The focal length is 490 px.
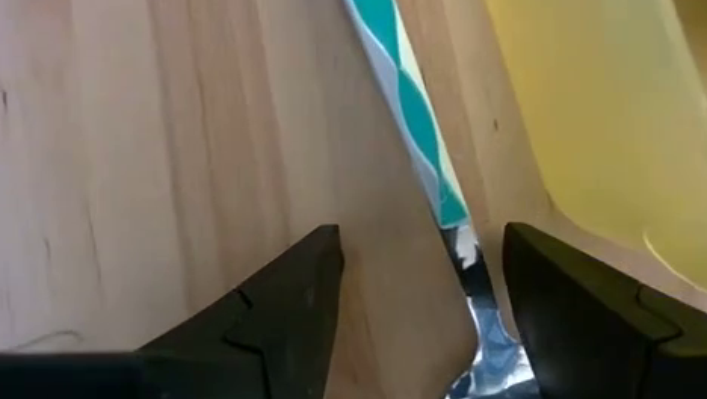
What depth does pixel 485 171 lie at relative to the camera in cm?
10.9

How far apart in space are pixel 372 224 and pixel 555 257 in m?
0.04

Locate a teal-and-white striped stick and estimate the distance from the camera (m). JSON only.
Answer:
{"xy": [390, 65], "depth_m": 0.107}

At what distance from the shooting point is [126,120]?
11.4cm

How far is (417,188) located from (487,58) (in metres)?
0.04

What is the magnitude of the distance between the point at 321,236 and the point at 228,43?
5.1cm

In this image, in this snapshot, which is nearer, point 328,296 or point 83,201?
point 328,296

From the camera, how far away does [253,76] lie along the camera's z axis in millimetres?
112

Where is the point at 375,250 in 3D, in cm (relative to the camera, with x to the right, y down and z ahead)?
(0.5, 1.1, 10.8)

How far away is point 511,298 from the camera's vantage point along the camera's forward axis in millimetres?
100

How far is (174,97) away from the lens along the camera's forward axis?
11.3 cm

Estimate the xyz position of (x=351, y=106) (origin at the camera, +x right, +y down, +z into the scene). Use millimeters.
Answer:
(0, -21, 110)

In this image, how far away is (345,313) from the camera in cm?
10.8

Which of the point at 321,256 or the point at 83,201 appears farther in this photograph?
the point at 83,201

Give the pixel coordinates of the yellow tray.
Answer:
[614,126]

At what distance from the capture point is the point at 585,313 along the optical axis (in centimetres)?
7.0

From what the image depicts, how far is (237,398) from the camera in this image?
5.3cm

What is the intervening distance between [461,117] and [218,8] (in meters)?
0.06
